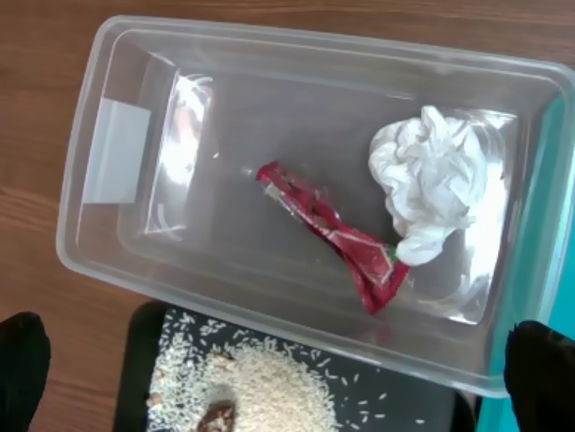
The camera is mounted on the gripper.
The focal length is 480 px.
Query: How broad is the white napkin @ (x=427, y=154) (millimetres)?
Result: The white napkin @ (x=427, y=154) measures 68 millimetres across.
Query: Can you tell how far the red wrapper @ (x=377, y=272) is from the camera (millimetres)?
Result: From where the picture was taken, the red wrapper @ (x=377, y=272) is about 355 millimetres away.
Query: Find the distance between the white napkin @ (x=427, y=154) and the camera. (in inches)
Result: The white napkin @ (x=427, y=154) sits 12.7 inches from the camera.
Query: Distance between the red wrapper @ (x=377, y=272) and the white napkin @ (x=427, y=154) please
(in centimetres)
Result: Taking depth into account, the red wrapper @ (x=377, y=272) and the white napkin @ (x=427, y=154) are 9.6 centimetres apart.
